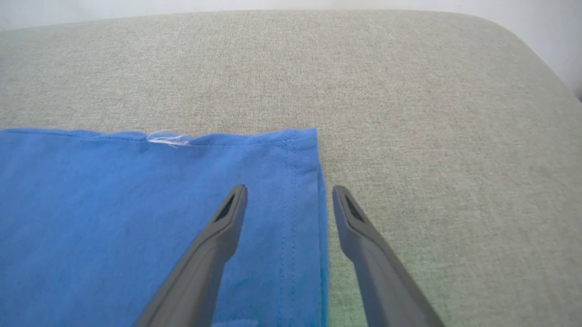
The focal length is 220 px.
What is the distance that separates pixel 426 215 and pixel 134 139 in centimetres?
17.8

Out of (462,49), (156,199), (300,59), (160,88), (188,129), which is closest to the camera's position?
(156,199)

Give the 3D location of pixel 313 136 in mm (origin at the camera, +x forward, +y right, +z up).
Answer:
(139, 15, 16)

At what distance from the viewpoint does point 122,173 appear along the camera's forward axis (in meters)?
0.13

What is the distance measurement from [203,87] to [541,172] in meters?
0.24

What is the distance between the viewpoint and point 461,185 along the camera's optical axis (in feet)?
0.44

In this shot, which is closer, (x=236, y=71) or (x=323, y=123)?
(x=323, y=123)

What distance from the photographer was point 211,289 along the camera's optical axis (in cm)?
6.8

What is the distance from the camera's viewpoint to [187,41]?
0.682 ft

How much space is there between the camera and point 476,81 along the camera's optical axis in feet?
0.62

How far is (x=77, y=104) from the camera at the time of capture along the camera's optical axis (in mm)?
159

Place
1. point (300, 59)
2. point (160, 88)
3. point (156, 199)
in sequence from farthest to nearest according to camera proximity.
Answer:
point (300, 59), point (160, 88), point (156, 199)

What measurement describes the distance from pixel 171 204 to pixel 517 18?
0.61 metres

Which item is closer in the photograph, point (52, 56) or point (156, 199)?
point (156, 199)

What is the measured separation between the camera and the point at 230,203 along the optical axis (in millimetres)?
94

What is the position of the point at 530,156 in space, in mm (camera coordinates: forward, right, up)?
(149, 169, 5)

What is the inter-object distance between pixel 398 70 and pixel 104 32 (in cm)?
29.3

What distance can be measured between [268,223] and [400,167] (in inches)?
3.41

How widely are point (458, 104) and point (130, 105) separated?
24.4 cm

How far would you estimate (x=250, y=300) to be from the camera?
9.8cm

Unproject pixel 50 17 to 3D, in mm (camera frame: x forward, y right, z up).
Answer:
(360, -414, 252)

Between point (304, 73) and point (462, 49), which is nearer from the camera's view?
point (304, 73)

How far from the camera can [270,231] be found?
11.2 centimetres
